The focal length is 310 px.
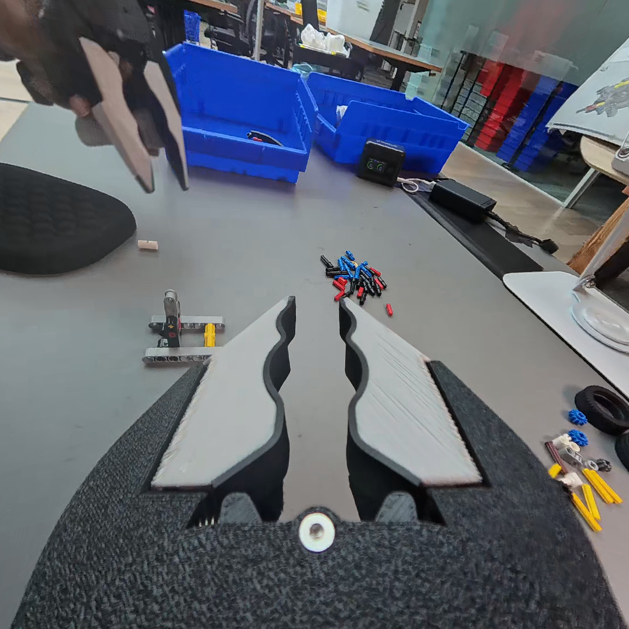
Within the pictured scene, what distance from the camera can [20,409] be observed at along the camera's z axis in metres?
0.181

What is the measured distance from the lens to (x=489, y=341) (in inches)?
12.46

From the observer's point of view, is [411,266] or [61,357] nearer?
[61,357]

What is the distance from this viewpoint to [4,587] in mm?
128

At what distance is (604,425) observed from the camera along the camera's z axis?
254 millimetres

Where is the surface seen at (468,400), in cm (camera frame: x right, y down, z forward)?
(4.1, 2.3, 8.0)

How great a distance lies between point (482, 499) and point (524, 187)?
452.4 centimetres

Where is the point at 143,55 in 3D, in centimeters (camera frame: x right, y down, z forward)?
(-14.6, -22.1, 28.7)

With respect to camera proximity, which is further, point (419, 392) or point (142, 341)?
point (142, 341)

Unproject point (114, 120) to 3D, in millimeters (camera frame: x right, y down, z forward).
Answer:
(-154, -149, 256)

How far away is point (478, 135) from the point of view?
179.32 inches

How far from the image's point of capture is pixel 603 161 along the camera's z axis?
1.112ft

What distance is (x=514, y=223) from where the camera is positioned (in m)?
2.630

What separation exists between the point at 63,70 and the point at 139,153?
6.7 cm

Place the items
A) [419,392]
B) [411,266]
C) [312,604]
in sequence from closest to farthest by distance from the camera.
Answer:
[312,604] → [419,392] → [411,266]

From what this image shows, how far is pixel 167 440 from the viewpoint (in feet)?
0.231

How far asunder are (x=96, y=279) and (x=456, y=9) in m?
6.378

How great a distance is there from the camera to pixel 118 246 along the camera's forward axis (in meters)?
0.303

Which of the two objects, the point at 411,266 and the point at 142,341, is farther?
the point at 411,266

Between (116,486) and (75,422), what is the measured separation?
16.0 cm

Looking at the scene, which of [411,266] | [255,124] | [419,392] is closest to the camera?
[419,392]

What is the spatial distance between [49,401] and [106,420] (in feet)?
0.118

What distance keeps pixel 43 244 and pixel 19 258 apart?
19mm
